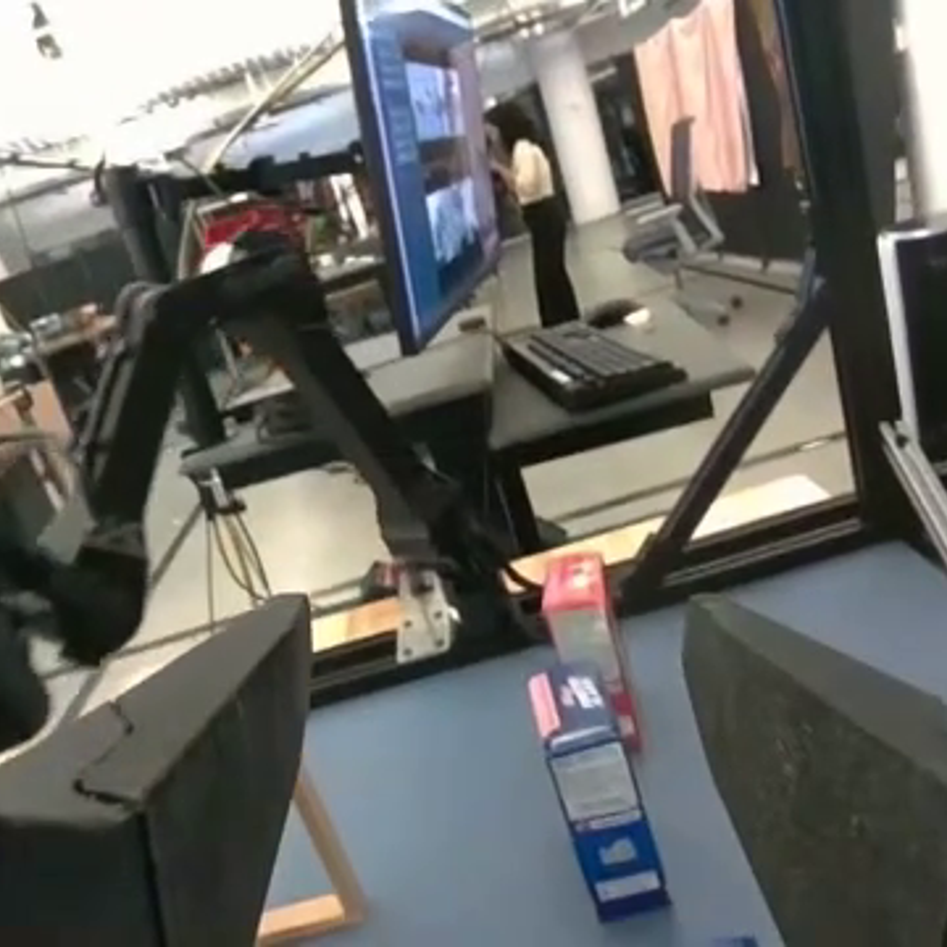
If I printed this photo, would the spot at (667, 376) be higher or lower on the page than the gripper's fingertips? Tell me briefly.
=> The spot at (667, 376) is higher in the photo.
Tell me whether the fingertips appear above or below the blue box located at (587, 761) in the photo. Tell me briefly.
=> In the photo, the fingertips are above the blue box located at (587, 761).
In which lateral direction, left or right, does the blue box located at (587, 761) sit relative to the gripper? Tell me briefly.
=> Easy: right.
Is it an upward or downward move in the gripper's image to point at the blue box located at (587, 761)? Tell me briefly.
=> Should be down.
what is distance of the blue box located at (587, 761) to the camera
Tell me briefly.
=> Around 42.9 cm.
